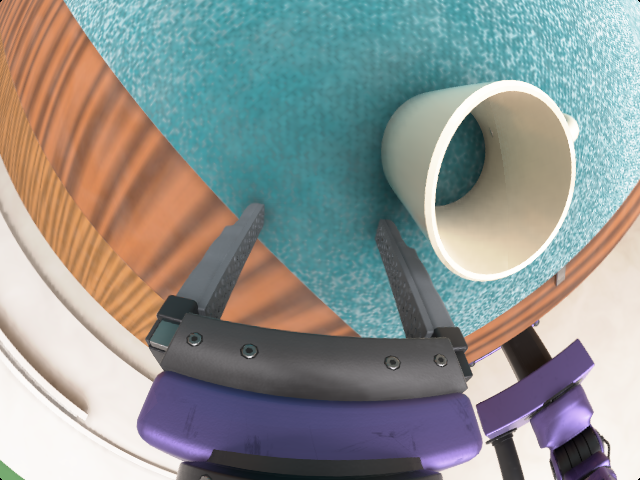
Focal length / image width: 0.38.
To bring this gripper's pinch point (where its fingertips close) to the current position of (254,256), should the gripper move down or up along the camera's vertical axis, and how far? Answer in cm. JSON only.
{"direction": "down", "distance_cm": 2.7}

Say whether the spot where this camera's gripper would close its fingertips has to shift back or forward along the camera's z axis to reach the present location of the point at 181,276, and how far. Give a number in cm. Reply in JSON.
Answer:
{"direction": "forward", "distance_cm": 4.7}

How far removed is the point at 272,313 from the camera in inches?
9.20

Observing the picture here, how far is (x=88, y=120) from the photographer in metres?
0.13

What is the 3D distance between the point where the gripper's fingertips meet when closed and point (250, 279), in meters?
0.09

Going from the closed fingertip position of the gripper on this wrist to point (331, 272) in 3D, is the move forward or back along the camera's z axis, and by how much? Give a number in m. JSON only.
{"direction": "forward", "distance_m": 0.025}

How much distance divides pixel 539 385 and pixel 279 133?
1.945 feet

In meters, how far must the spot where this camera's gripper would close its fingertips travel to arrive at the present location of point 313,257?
0.03

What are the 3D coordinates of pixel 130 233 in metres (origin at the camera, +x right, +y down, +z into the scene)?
(-0.192, -0.007, 0.191)

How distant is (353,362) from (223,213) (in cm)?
16.0

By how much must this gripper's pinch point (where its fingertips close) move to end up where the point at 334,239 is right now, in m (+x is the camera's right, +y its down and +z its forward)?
(0.010, 0.013, 0.010)

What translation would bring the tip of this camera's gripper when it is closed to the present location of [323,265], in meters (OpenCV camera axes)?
(0.002, 0.033, 0.022)

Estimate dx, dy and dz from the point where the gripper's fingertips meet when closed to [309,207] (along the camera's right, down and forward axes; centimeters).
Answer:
(-0.8, -1.0, -0.2)

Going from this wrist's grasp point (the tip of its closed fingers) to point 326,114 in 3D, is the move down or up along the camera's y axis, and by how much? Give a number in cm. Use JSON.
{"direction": "up", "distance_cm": 6.4}

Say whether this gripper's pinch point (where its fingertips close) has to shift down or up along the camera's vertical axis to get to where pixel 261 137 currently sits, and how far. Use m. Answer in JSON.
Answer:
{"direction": "up", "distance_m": 0.053}

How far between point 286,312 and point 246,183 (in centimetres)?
13.5

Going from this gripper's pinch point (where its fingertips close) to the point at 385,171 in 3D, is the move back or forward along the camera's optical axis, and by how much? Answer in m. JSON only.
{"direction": "back", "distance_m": 0.023}

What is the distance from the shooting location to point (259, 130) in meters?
0.14

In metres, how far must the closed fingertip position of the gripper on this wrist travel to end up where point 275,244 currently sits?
0.04

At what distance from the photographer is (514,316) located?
0.24 metres
